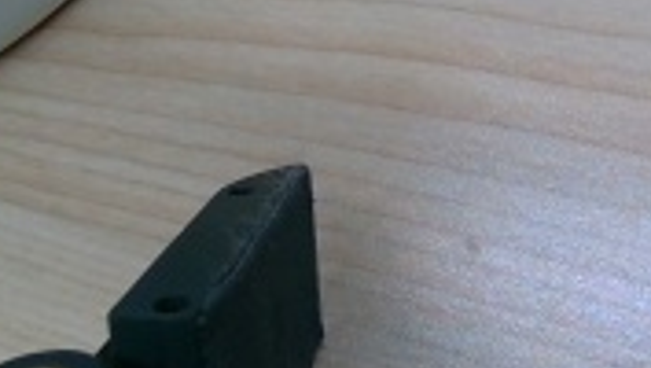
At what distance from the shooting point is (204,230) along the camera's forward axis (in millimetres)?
83

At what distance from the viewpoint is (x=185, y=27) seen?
0.142 meters

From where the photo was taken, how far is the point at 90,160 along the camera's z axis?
13.1 centimetres

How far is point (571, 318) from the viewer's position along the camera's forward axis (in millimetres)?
105

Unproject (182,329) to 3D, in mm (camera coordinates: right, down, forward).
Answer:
(-11, 12, 68)

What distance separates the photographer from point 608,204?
0.112 m

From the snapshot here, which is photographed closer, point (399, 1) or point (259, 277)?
point (259, 277)

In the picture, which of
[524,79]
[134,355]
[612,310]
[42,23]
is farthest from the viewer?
[42,23]

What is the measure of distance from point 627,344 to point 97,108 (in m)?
0.089

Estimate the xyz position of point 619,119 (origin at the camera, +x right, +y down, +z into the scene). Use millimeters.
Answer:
(46, -10, 119)

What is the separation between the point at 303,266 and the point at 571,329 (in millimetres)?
39

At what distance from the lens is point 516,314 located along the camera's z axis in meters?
0.107

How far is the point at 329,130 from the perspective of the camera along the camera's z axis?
0.127 m

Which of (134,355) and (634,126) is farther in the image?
(634,126)

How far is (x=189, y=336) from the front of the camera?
68 mm

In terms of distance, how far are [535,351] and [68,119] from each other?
0.081 m

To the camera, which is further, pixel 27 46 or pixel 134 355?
pixel 27 46

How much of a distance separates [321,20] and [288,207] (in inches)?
2.29

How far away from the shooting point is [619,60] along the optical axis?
0.124m

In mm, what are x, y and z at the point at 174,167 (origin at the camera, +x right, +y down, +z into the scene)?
(-22, -2, 128)

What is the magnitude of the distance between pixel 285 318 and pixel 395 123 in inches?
1.91

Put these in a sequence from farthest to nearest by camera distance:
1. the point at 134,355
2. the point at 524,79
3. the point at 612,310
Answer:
the point at 524,79, the point at 612,310, the point at 134,355

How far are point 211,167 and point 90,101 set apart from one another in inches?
0.96
